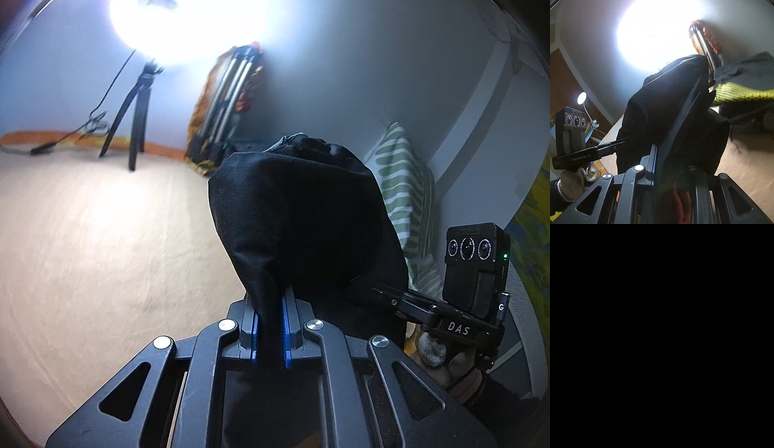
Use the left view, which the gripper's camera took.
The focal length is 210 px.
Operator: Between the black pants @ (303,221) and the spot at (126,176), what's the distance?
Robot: ~33.1 cm.
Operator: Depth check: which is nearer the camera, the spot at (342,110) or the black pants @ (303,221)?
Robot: The black pants @ (303,221).
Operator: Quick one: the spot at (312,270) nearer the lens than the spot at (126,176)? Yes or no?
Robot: Yes.
